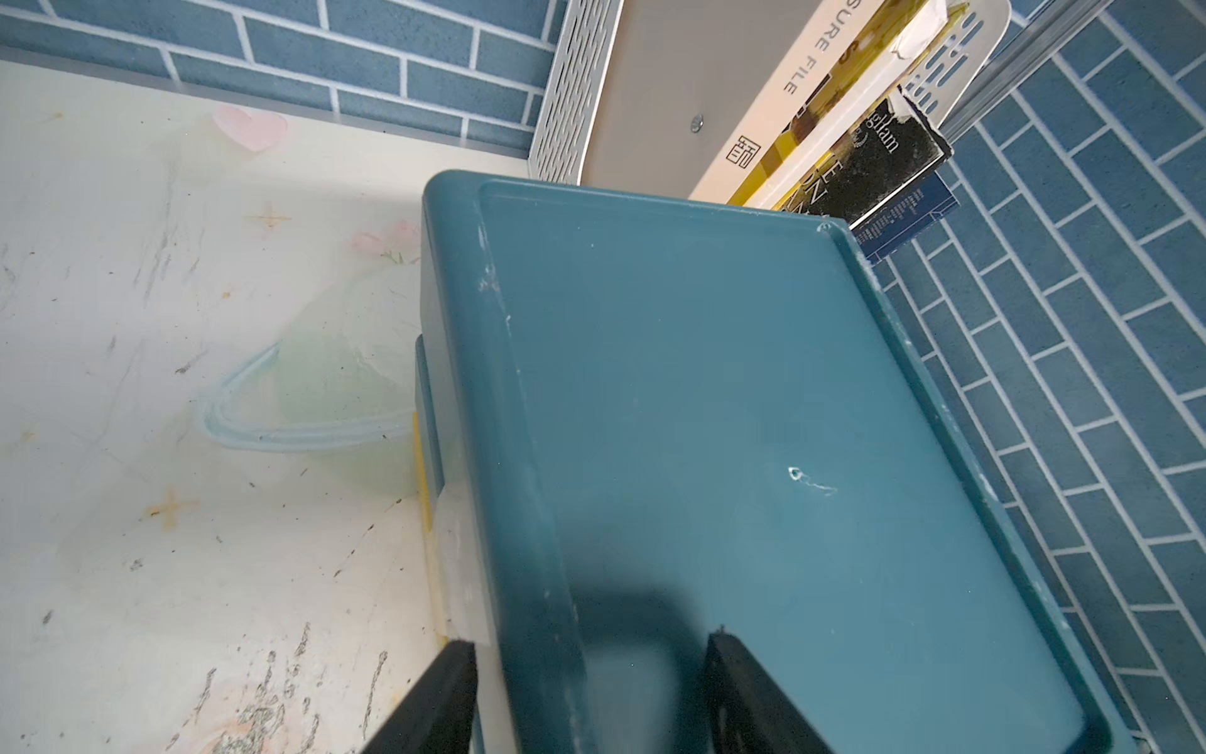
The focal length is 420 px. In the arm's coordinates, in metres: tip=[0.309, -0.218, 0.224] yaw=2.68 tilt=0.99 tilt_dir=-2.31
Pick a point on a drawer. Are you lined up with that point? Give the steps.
Drawer: pixel (718, 391)
Where the gripper would land if it went straight down: (589, 642)
Error right in the picture ≈ 0.037 m
Error up in the picture ≈ 0.062 m
Picture right, in the arm's axes = (cos(yaw), sin(yaw)) = (cos(2.68), sin(2.68)) = (-0.895, 0.445)
Picture up, in the arm's axes = (-sin(yaw), cos(yaw)) = (-0.445, -0.895)
Move = error right * picture right + error up * picture up = 0.037 * (-0.895, 0.445) + 0.062 * (-0.445, -0.895) = (-0.061, -0.039) m
Goal = tip + move = (0.309, -0.218) + (-0.061, -0.039) = (0.248, -0.257) m
Distance to move = sqrt((-0.061)^2 + (-0.039)^2) = 0.072 m
Lined up (within 0.02 m)? 0.072 >= 0.02, so no
